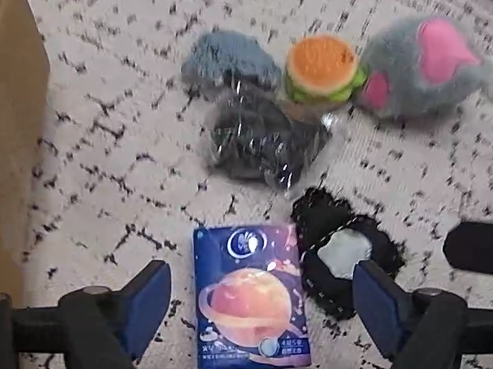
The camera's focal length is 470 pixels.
[request] If this photo were printed as a transparency, would the burger-shaped plush at (322,65) appear on the right or left when viewed face-up?
[reply] right
[request] In a left-to-right scan of the image, is the burger-shaped plush at (322,65) met before or after the midpoint?
[reply] after
